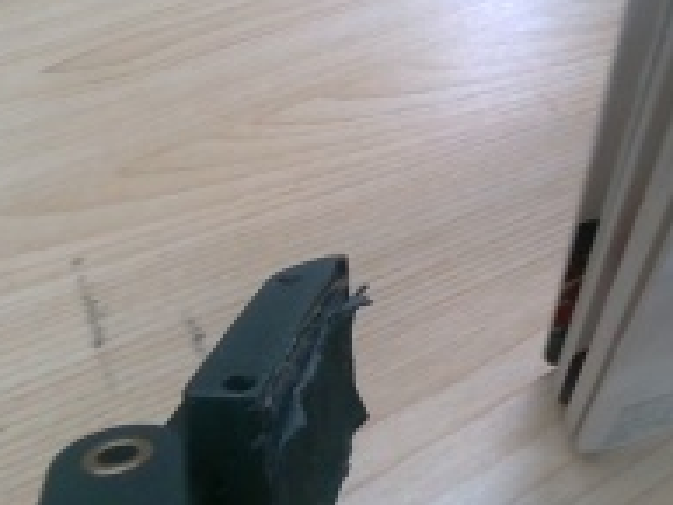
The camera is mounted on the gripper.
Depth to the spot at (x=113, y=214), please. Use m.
0.218 meters

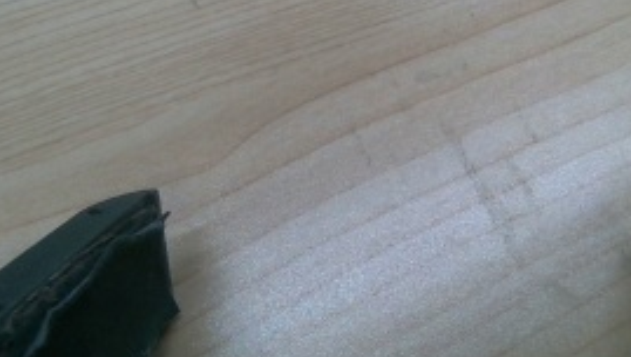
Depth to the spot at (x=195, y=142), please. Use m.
0.116 meters

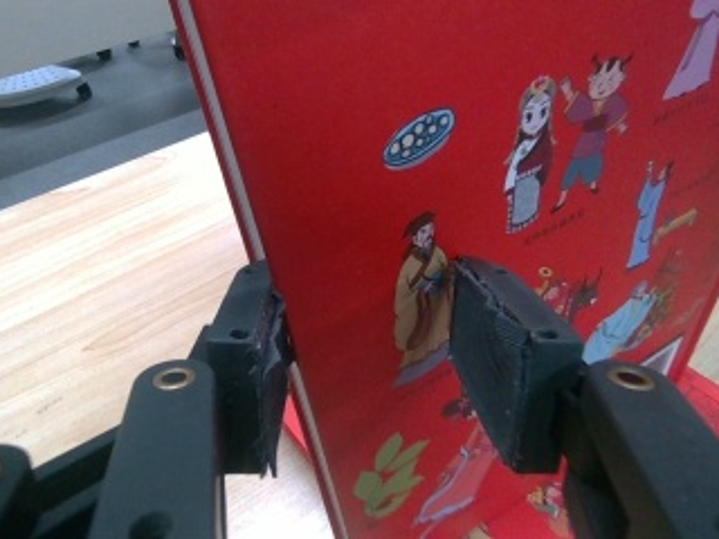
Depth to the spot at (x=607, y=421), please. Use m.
0.057 meters

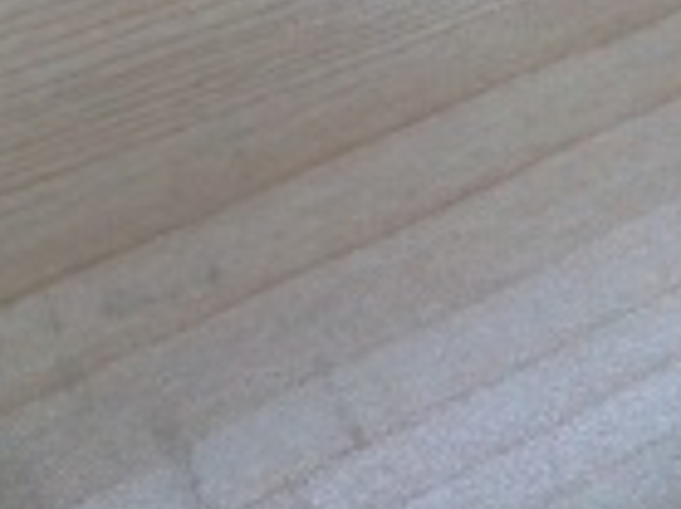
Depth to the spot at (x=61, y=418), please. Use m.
0.104 meters

